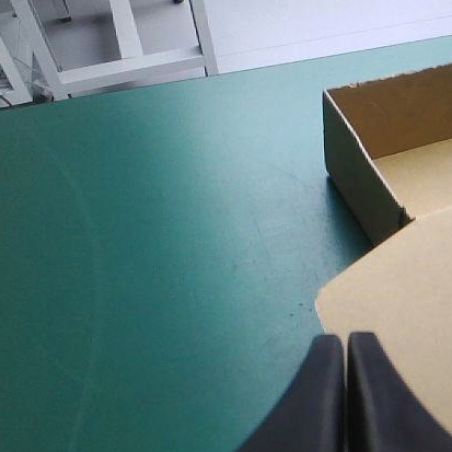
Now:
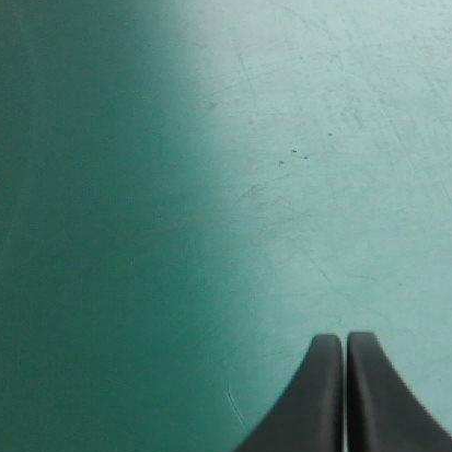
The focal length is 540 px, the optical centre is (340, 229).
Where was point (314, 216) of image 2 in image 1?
hidden
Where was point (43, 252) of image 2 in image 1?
[115, 397]
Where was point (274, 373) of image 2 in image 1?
out of view
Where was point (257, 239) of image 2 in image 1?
[277, 377]
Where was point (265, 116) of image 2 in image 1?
[278, 268]
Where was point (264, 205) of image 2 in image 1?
[280, 347]
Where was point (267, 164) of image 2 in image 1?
[281, 311]
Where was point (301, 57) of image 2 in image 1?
[304, 213]
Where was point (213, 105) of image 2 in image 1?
[237, 261]
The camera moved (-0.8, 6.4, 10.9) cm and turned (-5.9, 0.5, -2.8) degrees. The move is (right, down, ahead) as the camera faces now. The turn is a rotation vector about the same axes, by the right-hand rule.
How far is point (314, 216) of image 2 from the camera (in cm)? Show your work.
In image 1: hidden, so can't triangulate
Depth: about 33.6 cm
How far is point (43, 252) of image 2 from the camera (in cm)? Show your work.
In image 1: (115, 397)
Lens distortion: small
Without the rotation = (115, 397) rotated by (5.9, -0.5, 2.8) degrees = (109, 327)
Parallax in y = 327 - 252 = 75 px
Pixels from centre = 327 - 229 = 98 px
Depth = (focal length * move down - pixels from centre * move ahead) / parallax = (540 * 6.4 - 98 * 10.9) / 75 = (3456 - 1068.2) / 75 = 2387.8 / 75 = 31.8 cm
